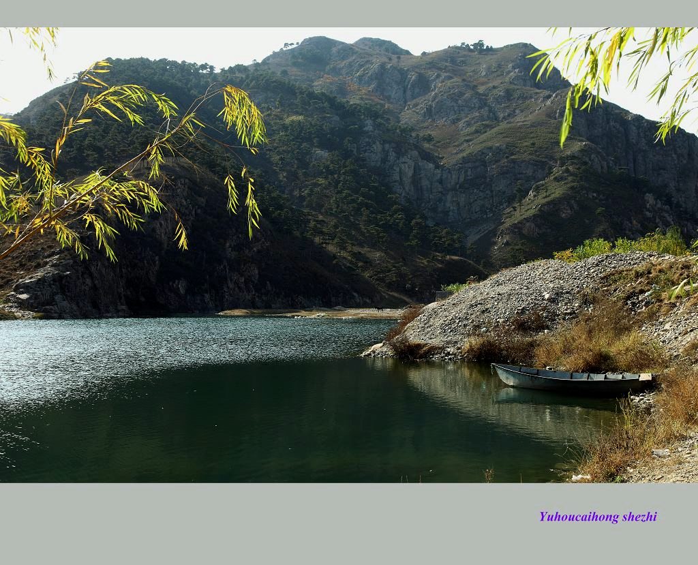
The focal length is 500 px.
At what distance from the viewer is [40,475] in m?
13.6

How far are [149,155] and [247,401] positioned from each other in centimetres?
1812

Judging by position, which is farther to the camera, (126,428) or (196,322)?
(196,322)

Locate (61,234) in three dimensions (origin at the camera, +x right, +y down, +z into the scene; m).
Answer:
(-4.87, -0.82, 8.45)

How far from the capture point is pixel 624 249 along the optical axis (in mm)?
37344

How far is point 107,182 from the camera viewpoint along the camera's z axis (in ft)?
24.8

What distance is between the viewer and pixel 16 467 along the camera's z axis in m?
14.1

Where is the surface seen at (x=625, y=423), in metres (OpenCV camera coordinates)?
(9.41, 4.80, 17.00)

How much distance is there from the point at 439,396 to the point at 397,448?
28.7ft

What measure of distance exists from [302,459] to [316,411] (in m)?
6.61

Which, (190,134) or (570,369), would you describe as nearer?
(190,134)

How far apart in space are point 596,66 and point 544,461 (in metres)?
11.6

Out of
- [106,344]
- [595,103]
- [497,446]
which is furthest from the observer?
[106,344]

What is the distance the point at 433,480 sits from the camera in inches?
512

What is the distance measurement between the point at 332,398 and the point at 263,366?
1204cm

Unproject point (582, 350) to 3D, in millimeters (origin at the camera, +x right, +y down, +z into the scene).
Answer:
(12358, 3608, 26438)

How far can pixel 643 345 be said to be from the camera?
24.5m

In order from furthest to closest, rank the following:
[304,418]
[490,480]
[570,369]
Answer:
[570,369]
[304,418]
[490,480]

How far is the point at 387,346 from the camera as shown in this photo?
39.0m

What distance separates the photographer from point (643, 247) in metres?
36.9

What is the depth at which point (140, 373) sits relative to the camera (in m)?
31.0

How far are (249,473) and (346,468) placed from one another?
269cm
